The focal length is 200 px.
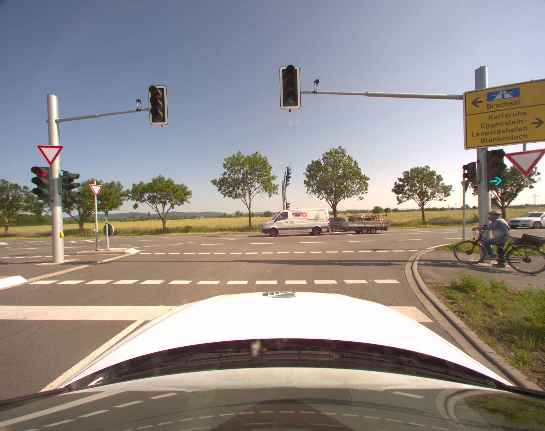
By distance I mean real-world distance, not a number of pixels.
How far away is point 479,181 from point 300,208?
35.4 m

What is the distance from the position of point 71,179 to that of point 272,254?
807 centimetres

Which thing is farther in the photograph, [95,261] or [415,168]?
[415,168]

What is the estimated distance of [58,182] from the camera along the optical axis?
7.47m

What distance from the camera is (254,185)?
115 ft

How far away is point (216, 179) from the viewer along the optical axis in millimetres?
30838

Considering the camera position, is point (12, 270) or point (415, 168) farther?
point (415, 168)

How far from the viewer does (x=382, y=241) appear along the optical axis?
39.1 feet

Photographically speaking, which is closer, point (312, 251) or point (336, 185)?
point (312, 251)

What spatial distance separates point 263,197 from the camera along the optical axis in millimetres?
32203

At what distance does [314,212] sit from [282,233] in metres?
3.25

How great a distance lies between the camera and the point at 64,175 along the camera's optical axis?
25.3 ft

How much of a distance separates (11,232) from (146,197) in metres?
25.1

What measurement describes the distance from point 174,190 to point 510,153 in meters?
36.2

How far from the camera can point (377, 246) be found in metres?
9.81

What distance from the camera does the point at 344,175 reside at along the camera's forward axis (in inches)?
1235

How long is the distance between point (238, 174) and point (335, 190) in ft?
50.5

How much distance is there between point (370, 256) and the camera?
7.56 m

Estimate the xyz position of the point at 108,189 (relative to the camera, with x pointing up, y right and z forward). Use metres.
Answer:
(4.50, -31.27, 38.03)

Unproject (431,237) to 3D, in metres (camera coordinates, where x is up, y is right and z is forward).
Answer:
(-1.50, 9.96, 13.10)

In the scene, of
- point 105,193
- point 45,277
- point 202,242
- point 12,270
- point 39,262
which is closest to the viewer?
point 45,277

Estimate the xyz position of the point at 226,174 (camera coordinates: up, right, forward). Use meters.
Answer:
(5.97, -7.61, 31.05)

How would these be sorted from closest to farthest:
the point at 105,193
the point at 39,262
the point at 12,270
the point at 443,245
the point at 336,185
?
the point at 12,270 → the point at 39,262 → the point at 443,245 → the point at 336,185 → the point at 105,193
